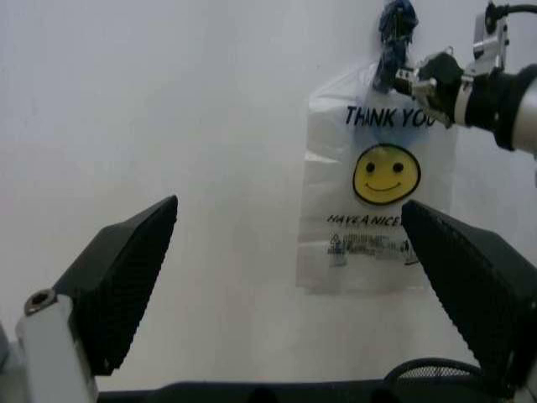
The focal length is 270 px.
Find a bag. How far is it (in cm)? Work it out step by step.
Pixel: (377, 154)
Edge pixels: (305, 174), (450, 186)
Size in the image = √((450 - 305)² + (186 - 174)²) = 145 px
Actual size ≈ 28.4 cm
Distance from the camera = focal length · actual size / size in the image = 270 · 28.4 / 145 = 52.9 cm
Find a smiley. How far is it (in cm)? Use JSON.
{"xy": [388, 171], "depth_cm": 48.8}
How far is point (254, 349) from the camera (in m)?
0.566
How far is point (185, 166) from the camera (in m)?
0.489
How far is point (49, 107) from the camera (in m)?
0.460
